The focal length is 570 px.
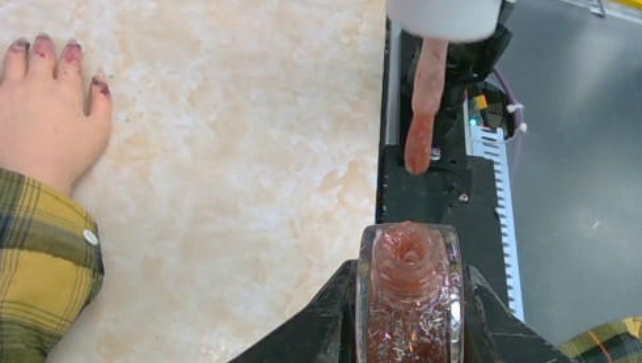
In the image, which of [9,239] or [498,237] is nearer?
[9,239]

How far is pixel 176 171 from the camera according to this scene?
19.39 inches

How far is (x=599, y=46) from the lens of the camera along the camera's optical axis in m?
0.725

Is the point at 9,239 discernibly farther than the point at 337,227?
No

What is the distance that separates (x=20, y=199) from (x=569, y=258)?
44.2cm

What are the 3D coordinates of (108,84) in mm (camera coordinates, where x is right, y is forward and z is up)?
(-183, 533, 84)

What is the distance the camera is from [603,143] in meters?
0.612

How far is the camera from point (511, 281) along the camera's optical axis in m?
0.479

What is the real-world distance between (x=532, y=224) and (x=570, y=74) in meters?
0.257

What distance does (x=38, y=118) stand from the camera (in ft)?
1.482

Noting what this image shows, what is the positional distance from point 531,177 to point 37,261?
1.423 feet

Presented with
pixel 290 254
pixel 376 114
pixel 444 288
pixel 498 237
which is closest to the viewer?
pixel 444 288

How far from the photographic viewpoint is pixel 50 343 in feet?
1.202

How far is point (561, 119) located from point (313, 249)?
1.121 feet

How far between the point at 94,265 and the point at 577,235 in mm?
418

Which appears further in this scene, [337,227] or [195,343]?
[337,227]

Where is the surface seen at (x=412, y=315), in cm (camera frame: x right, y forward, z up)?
(1.8, 10.6, -2.6)

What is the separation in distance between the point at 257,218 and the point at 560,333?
0.275m

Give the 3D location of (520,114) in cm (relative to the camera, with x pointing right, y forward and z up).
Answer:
(22.0, 60.1, 7.4)

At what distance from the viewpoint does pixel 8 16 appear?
55.9 cm

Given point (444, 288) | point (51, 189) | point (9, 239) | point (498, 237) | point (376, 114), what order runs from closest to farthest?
1. point (444, 288)
2. point (9, 239)
3. point (51, 189)
4. point (498, 237)
5. point (376, 114)

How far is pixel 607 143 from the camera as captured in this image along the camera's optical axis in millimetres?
613

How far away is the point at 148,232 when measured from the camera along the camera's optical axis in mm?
455
